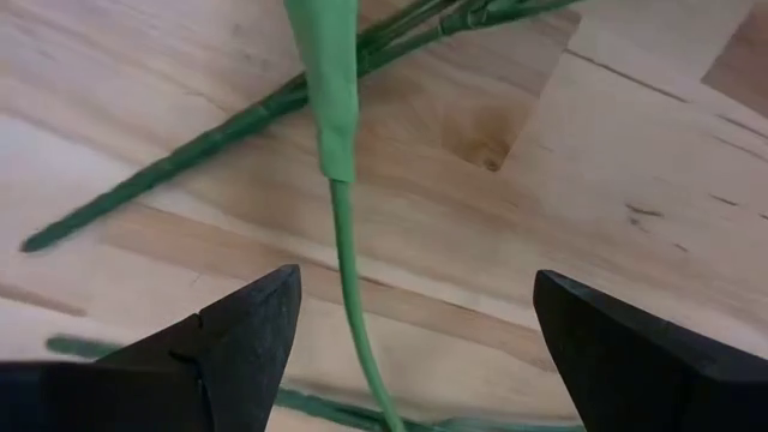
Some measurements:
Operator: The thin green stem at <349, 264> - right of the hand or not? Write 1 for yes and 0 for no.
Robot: 0
